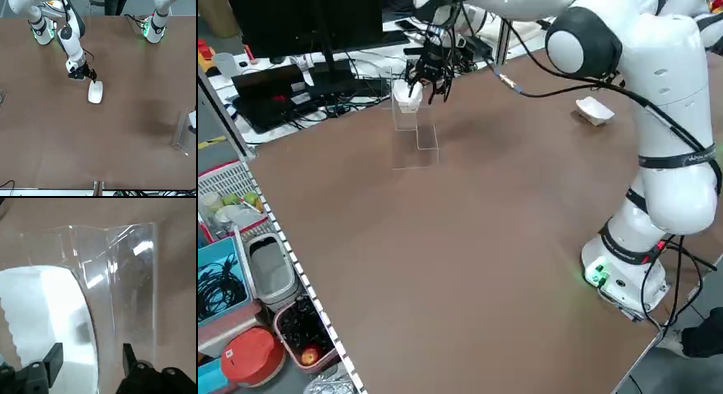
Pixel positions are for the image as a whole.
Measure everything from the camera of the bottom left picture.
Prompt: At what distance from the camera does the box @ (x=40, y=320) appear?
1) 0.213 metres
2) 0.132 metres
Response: 1

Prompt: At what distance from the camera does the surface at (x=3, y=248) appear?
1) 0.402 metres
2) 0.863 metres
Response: 1

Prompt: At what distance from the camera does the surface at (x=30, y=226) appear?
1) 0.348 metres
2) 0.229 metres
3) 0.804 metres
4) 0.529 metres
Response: 1

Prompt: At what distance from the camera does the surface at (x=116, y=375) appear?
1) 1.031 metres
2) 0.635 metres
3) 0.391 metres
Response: 3

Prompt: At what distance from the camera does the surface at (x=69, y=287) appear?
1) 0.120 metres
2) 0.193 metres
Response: 2

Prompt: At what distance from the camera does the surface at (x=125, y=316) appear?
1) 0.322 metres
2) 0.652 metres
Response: 1

